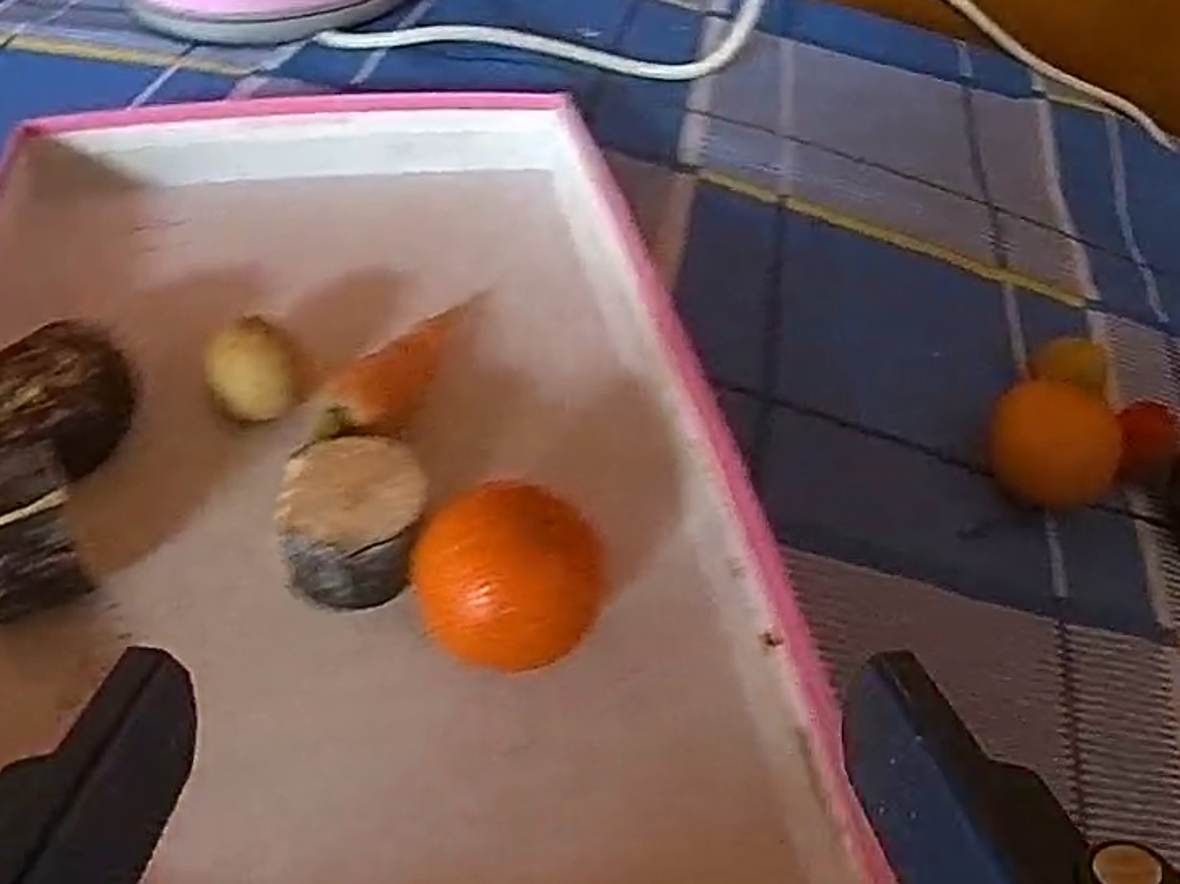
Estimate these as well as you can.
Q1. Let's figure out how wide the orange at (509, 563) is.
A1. about 3.7 centimetres

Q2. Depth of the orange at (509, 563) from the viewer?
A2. about 18.7 centimetres

